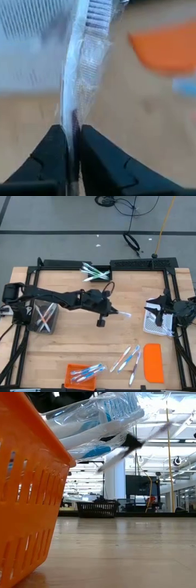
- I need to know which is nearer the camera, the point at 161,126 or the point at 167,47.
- The point at 161,126.
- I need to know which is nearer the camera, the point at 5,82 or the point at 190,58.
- The point at 5,82.
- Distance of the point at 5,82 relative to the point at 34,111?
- Approximately 5.4 centimetres.
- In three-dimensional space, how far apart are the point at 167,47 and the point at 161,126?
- Approximately 13.3 centimetres.
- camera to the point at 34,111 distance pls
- Approximately 31.8 centimetres.
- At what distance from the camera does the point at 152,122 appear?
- Approximately 30.8 centimetres.
